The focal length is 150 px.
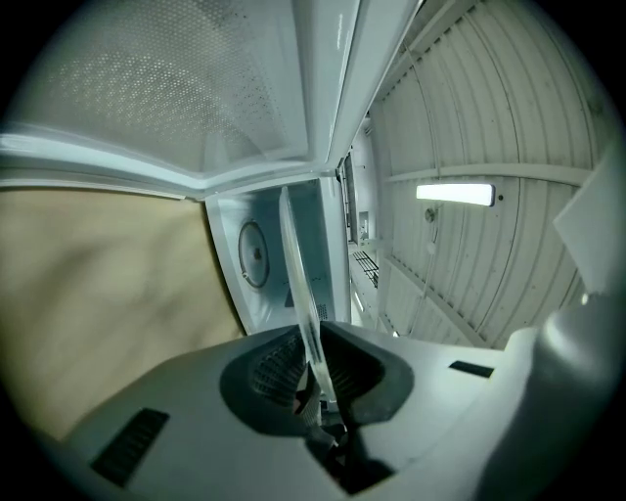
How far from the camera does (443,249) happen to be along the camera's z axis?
1.841 meters

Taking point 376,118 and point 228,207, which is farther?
point 376,118

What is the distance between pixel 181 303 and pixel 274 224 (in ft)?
1.150

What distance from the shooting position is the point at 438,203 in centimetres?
175.5

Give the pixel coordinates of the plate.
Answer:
[299,273]

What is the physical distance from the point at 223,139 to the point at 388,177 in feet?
11.731

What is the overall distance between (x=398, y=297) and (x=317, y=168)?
4095 millimetres

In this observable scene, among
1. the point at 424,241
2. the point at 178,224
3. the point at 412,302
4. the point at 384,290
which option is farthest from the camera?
the point at 384,290

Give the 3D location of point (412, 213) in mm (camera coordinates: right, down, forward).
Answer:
(1930, -714, 2487)

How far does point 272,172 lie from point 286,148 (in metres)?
0.056

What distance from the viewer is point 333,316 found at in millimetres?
293

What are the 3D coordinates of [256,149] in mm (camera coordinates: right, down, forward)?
(-59, -109, 134)

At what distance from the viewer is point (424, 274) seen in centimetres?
235.3

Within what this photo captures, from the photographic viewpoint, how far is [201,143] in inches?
3.86

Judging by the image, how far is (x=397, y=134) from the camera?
2.220m

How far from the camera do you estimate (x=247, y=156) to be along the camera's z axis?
145 mm

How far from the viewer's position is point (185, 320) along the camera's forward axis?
169 millimetres

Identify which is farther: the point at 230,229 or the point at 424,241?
the point at 424,241
